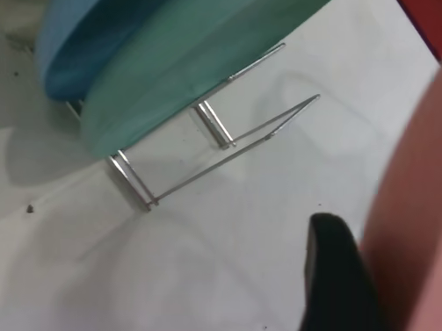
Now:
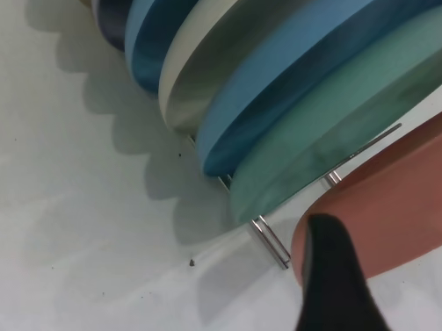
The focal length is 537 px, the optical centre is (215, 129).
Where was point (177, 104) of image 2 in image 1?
[7, 5]
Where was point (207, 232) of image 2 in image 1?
[52, 170]
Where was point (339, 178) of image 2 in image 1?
[211, 111]
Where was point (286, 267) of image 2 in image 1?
[149, 209]
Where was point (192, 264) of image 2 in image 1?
[30, 211]
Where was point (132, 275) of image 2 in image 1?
out of view
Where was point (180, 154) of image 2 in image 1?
[18, 73]
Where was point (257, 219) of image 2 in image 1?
[116, 155]
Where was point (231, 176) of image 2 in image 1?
[83, 101]
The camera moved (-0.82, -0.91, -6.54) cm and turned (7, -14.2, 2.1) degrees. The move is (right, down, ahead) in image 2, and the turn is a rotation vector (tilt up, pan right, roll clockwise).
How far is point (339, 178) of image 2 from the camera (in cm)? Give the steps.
Match in image 1: (211, 111)
Lens distortion: small
With the camera's turn undone = (211, 111) rotated by (-7, 14.2, -2.1) degrees = (348, 175)
Disparity in x = 348 − 339 = 9 px, too small to triangulate
Depth ≈ 45.3 cm
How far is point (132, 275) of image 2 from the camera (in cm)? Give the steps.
Match in image 1: out of view, so can't triangulate
Depth ≈ 35.5 cm
